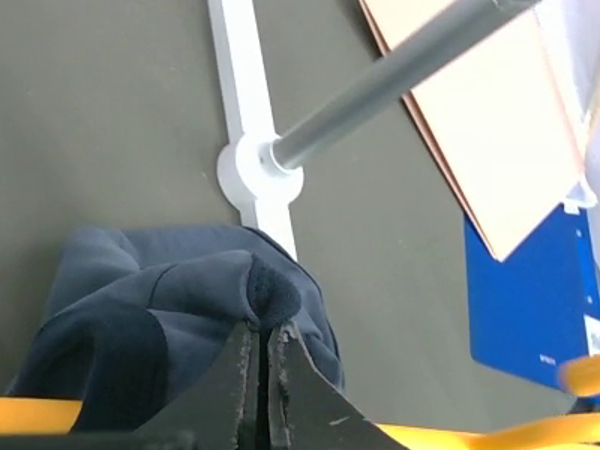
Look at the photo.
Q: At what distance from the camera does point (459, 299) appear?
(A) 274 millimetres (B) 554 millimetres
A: (B) 554 millimetres
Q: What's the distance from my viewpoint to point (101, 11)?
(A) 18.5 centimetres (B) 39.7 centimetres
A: (B) 39.7 centimetres
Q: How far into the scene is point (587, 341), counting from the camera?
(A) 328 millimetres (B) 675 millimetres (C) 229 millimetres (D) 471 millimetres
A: (B) 675 millimetres
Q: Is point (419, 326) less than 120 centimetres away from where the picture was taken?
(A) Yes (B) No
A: (A) Yes
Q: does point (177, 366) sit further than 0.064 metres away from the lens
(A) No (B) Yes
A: (B) Yes
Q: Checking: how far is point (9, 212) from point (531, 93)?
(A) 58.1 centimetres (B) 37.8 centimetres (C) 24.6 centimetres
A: (A) 58.1 centimetres
